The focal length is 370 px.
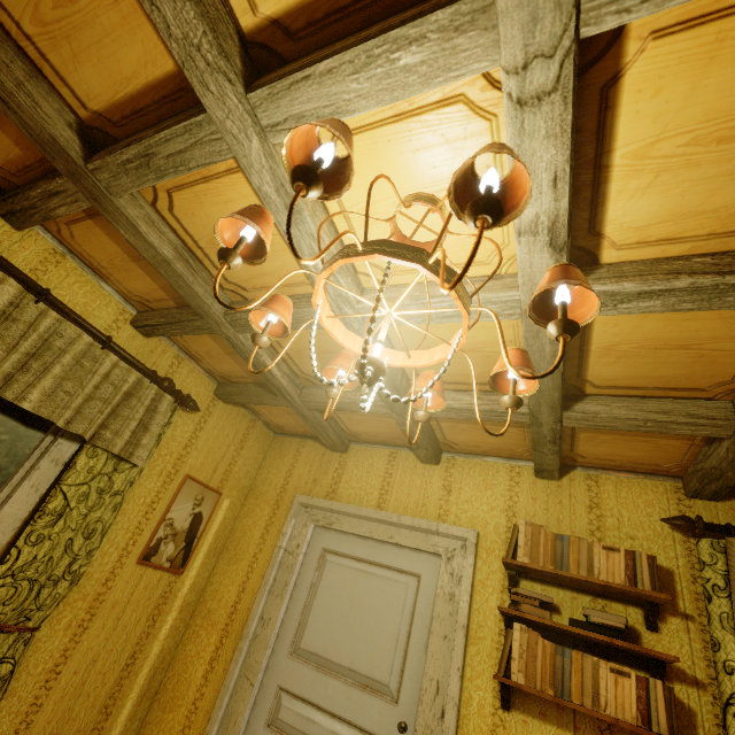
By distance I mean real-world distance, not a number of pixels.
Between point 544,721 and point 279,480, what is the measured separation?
2.41m

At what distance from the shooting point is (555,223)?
43.5 inches

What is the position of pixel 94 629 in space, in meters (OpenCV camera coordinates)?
(-1.70, 1.63, 2.29)

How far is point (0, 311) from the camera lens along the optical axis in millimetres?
1768

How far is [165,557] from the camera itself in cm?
269

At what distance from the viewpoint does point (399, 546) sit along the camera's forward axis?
2707 mm

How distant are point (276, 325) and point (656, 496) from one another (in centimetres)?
251

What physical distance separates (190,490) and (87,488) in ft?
2.68

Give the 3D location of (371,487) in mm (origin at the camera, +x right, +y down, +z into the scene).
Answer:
(33, 984, 3014)

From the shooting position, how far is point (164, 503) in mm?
2691

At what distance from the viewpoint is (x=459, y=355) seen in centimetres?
194

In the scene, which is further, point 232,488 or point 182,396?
point 232,488

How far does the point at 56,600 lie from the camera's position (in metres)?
2.01

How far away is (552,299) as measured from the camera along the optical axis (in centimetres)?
97

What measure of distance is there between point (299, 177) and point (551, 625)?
2324mm

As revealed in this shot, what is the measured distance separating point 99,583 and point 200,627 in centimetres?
91

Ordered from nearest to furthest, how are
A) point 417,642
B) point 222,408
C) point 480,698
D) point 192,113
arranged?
1. point 192,113
2. point 480,698
3. point 417,642
4. point 222,408

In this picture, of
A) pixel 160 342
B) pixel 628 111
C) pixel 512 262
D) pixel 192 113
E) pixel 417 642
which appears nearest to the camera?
pixel 628 111

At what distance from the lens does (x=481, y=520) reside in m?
2.56

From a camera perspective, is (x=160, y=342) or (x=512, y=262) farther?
(x=160, y=342)

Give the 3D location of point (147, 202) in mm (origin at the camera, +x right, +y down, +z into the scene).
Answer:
(-1002, -751, 1674)

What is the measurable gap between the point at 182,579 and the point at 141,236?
2.53m

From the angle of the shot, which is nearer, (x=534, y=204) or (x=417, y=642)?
(x=534, y=204)
